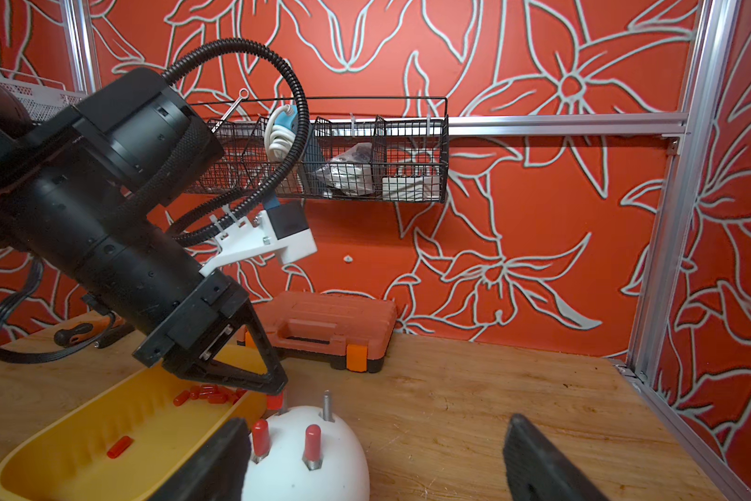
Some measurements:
Q1. What advance is still needed to bring the fingertips level with the yellow tray at (73, 493)?
A1. Approximately 0.120 metres.

Q2. How much should the hand move in the plane normal to the approach direction to point right at the yellow tray at (73, 493)?
A2. Translate 0.311 metres left and 0.260 metres down.

